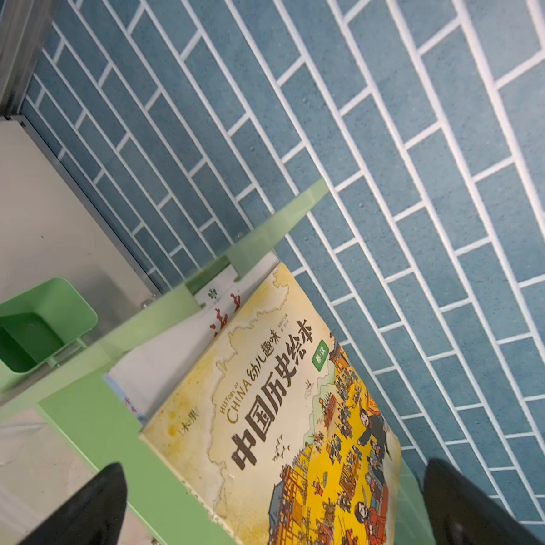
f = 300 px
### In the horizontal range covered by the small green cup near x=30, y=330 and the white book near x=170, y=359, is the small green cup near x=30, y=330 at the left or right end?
Left

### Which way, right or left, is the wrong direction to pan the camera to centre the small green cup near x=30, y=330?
Right

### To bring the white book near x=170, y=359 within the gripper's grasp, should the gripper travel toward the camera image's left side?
Yes

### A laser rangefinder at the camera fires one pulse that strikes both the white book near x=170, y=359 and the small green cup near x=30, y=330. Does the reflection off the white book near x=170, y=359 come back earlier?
Yes

